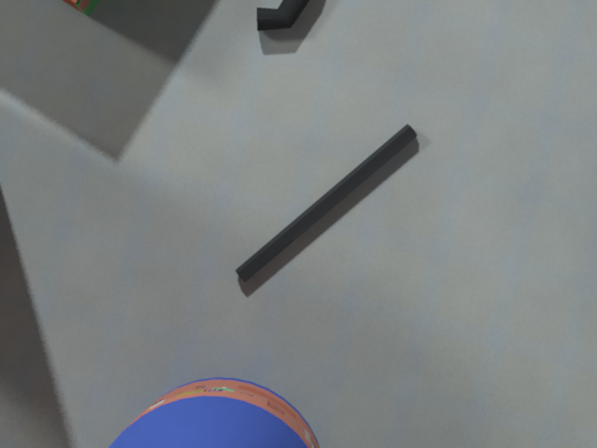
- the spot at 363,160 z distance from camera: 680 mm
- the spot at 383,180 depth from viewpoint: 682 mm
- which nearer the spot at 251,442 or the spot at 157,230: The spot at 251,442
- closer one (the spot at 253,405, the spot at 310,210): The spot at 253,405
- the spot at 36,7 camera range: 683 mm
